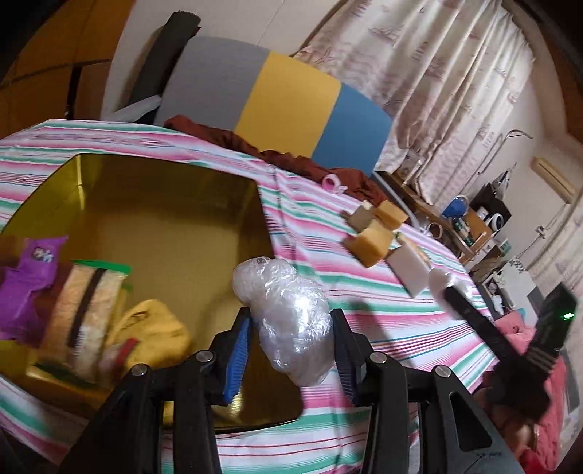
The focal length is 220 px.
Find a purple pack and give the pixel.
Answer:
(29, 281)

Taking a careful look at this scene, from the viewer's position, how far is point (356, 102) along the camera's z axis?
2.930ft

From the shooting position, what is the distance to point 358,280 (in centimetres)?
32.0

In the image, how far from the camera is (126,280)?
0.550ft

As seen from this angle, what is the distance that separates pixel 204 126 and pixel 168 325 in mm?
585

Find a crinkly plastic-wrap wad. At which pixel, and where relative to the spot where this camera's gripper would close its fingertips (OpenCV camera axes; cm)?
[288,317], offset (0.0, -0.6, -3.0)

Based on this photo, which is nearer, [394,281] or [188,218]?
[188,218]

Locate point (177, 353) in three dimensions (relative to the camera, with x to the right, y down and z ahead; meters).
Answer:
(-0.068, 0.060, 0.114)

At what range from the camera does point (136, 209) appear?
22.9 centimetres

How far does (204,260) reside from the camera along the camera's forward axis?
0.748 ft

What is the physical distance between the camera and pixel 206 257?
23.2cm

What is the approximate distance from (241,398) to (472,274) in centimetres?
308.3

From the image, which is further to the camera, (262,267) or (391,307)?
(391,307)

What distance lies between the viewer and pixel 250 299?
0.11 meters

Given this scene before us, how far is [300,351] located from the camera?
0.10 meters

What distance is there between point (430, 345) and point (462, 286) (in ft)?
0.52

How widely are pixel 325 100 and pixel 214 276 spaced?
1003 mm

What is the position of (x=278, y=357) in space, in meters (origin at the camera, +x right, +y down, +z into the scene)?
(-0.005, 0.047, 0.096)

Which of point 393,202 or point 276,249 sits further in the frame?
point 393,202
